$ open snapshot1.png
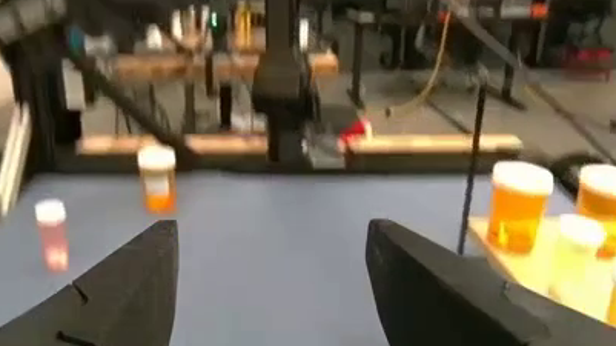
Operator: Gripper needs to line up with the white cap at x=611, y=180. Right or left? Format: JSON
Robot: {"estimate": "right"}
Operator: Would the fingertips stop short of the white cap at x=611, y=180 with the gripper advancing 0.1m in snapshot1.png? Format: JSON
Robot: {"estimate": true}
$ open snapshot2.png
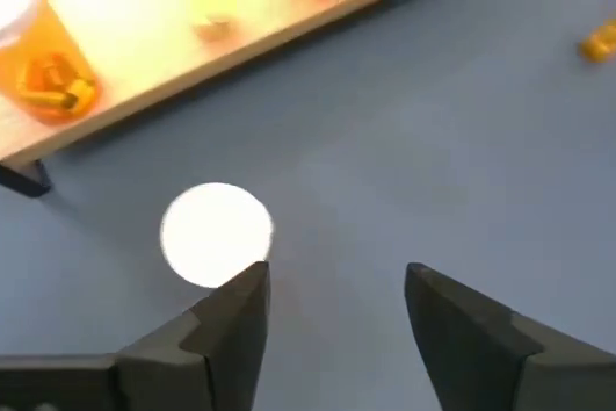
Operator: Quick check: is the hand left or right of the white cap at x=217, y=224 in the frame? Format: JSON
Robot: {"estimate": "right"}
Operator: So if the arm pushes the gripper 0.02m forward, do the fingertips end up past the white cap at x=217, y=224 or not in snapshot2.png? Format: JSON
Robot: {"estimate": false}
